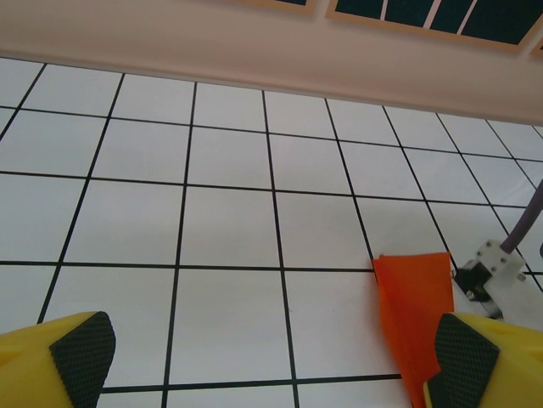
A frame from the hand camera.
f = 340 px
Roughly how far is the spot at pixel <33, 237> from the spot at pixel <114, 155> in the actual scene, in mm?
121 mm
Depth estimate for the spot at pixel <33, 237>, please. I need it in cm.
30.0 cm
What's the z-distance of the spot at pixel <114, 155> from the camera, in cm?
37.6 cm
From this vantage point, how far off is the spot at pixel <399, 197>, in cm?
42.3 cm
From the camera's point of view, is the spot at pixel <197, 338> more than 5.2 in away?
Yes
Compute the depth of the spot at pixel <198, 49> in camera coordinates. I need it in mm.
491 mm
